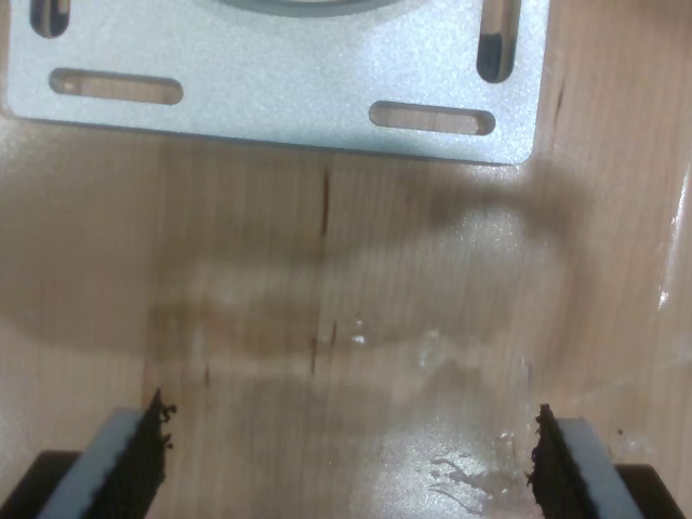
The actual distance between the surface at <184, 466> and the surface at <564, 161> is close to 12.3 cm.
From the lens, the surface at <97, 72> is about 14.6 cm away.
The distance from the surface at <321, 171> to the surface at <401, 140> is 2.1 cm.
Ranking the surface at <401, 140> and the surface at <498, 501> by depth, the farther comes out as the surface at <498, 501>.
